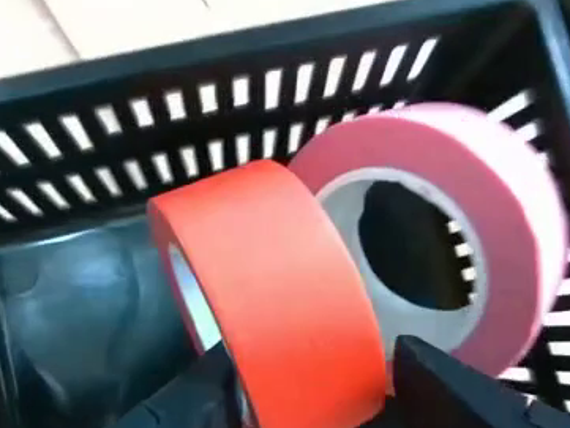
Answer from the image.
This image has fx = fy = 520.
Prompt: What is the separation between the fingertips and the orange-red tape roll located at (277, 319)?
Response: 3.4 cm

